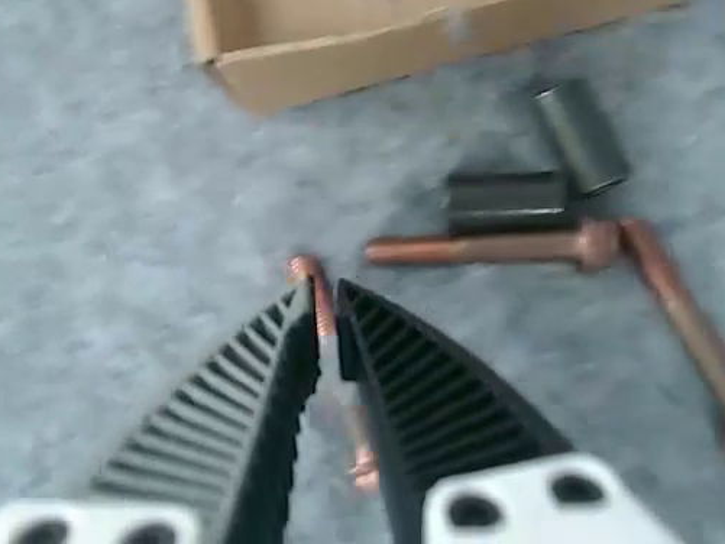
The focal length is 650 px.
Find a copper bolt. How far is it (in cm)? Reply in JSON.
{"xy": [589, 246], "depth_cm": 18.2}
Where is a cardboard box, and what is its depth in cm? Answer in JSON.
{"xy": [294, 23], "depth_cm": 21.1}
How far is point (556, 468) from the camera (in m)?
0.08
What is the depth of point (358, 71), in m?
0.20
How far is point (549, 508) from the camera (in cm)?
7.1
